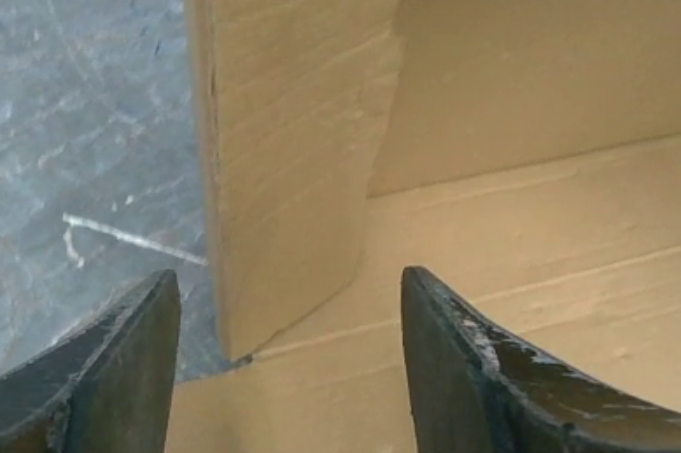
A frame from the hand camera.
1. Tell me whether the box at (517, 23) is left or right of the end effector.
right
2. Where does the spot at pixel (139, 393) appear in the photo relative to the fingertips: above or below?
below
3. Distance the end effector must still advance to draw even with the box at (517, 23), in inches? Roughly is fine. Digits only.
4
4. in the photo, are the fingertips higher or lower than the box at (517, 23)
lower
